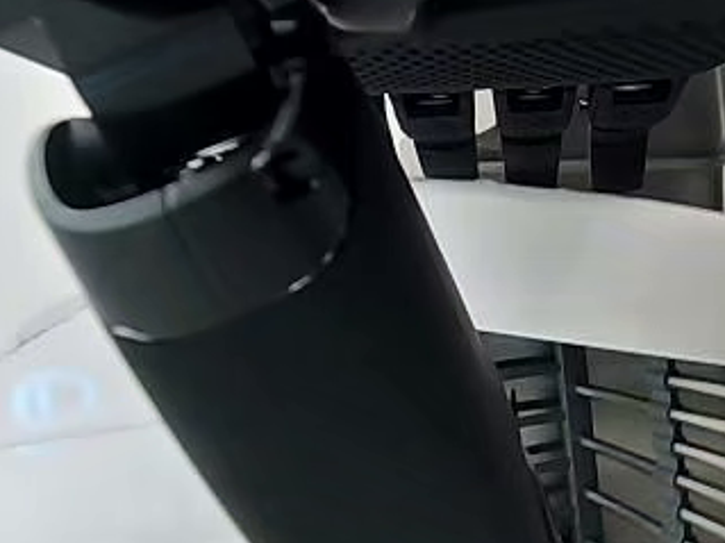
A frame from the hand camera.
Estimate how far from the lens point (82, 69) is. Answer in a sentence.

Point (82, 69) sits about 0.059 m away.

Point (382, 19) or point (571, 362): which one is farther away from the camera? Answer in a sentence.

It's point (571, 362).

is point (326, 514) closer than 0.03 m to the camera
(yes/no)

no

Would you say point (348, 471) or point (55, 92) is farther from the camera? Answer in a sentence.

I'd go with point (55, 92).

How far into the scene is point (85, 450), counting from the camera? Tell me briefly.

Depth: 0.480 m.

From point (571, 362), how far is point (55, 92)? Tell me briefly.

Roughly 0.373 m in a straight line.

